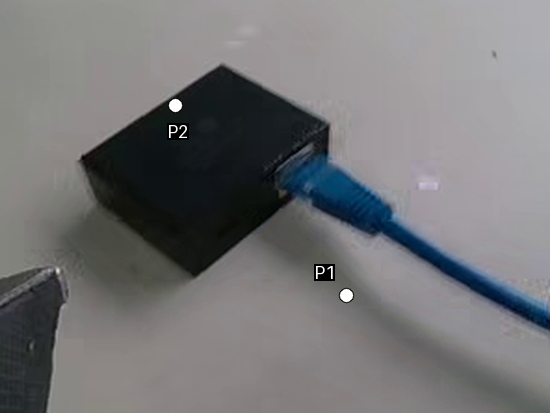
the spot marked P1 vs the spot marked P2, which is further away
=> the spot marked P2
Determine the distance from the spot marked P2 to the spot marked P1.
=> 8.0 cm
